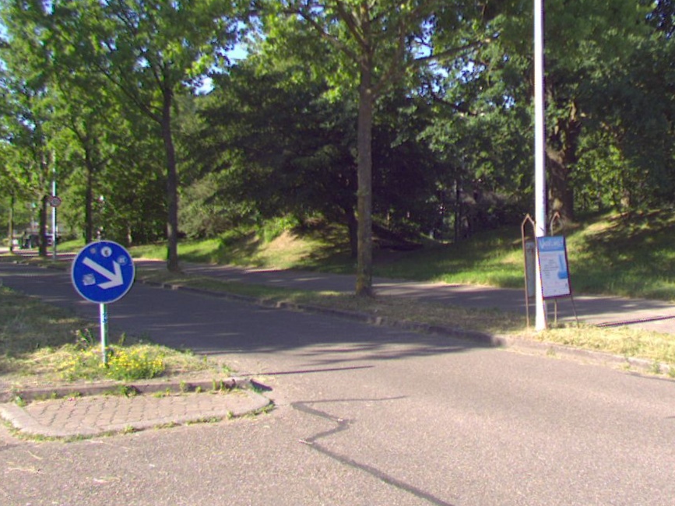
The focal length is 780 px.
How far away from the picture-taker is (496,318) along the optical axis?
39.4 ft

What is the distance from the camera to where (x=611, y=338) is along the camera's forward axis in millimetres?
9629

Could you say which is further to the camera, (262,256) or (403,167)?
(262,256)

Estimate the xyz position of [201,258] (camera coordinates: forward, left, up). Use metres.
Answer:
(38.77, 6.54, -0.23)

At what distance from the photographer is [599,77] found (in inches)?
737

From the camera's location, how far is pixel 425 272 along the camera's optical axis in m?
22.8

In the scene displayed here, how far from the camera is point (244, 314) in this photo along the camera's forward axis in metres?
14.6

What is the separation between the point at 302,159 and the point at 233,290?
7.22 metres

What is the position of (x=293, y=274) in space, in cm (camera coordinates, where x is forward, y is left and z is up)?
(2599, 138, -68)

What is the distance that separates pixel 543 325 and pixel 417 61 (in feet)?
26.8

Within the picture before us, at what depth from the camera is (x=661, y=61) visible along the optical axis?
18.6 m

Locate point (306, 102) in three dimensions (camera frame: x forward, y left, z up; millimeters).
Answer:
(25126, 967, 4726)

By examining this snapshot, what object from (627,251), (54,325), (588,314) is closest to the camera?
(54,325)

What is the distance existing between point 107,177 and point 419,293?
35.6 metres

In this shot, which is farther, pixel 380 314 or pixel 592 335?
pixel 380 314

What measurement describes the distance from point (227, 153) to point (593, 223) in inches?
616

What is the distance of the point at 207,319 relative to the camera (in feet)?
45.3

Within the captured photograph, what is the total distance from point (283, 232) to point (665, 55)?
21397mm

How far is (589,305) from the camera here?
13982mm

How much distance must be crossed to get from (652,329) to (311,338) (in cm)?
467

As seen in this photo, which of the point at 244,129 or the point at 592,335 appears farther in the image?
the point at 244,129

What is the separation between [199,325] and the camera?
1279cm

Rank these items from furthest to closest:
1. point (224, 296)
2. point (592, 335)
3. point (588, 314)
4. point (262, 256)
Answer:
point (262, 256) > point (224, 296) > point (588, 314) > point (592, 335)
